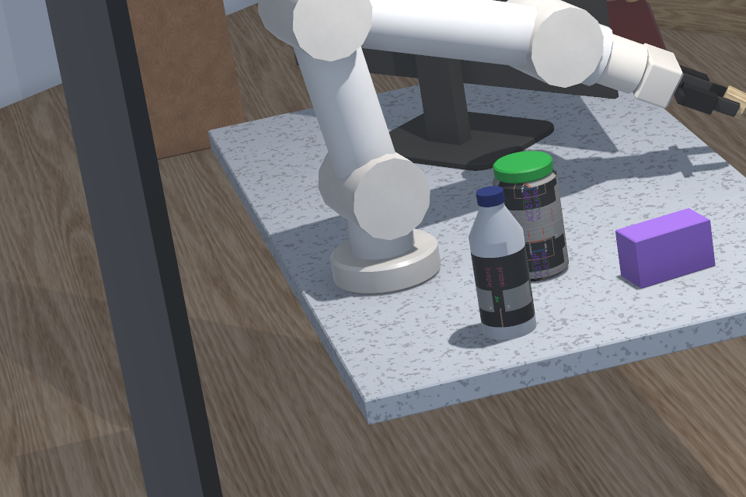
**Question:** How far back from the lens is the jar at (535,209)?
**Answer:** It's 2.98 m away.

**Question:** How far back from the lens is the bottle at (500,269)?
**Answer:** It's 2.84 m away.

**Question:** How far back from the lens is the block at (665,248)?
**Answer:** It's 2.94 m away.

**Question:** How far back from the lens is point (36,134)?
**Answer:** It's 6.42 m away.

**Question:** How far back from the lens is point (73,459)?
**Answer:** It's 4.62 m away.

